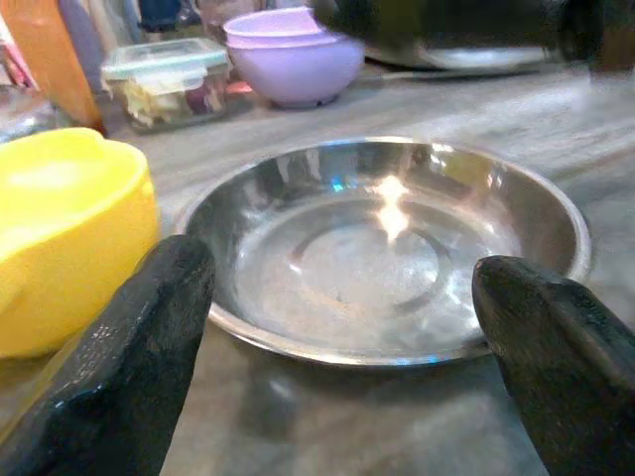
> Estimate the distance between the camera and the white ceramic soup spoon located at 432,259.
No white ceramic soup spoon visible
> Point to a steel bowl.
387,249
